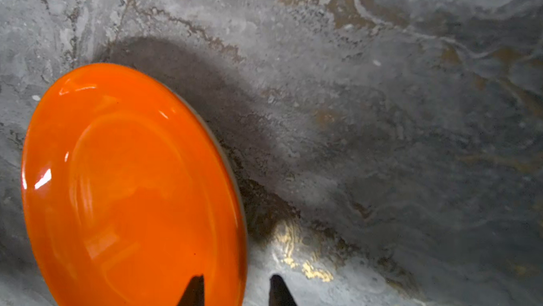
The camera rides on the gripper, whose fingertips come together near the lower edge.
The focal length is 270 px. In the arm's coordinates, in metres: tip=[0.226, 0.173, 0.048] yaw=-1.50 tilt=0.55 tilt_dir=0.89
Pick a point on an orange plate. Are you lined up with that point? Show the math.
Orange plate: at (131, 195)
Spot straight below the gripper: (251, 264)
Offset right in the picture ≈ -0.077 m
Offset up in the picture ≈ 0.014 m
Picture right, in the arm's axes = (cos(yaw), sin(yaw)) = (cos(-1.50), sin(-1.50)) = (0.071, -0.997)
Picture up, in the arm's axes = (-sin(yaw), cos(yaw)) = (0.997, 0.071)
Move = offset right × picture right + offset up × picture up = -0.077 × (0.071, -0.997) + 0.014 × (0.997, 0.071) = (0.008, 0.078) m
Target = tip + move = (0.226, 0.173) + (0.008, 0.078) = (0.234, 0.251) m
Length of the move = √(0.008² + 0.078²) = 0.078 m
Lined up (within 0.02 m)? 0.078 ≥ 0.02, so no
